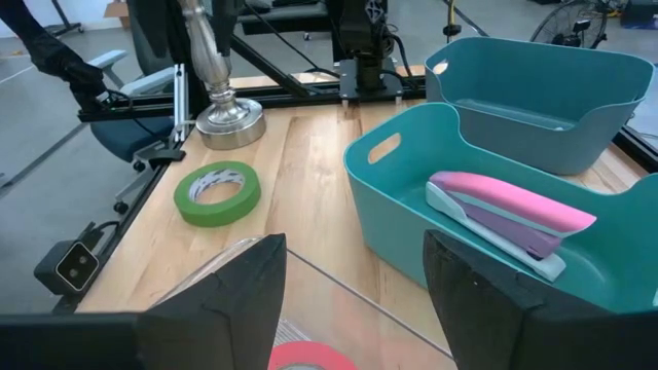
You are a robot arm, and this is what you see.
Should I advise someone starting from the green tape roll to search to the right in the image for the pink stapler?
yes

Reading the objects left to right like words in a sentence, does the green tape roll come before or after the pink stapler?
before

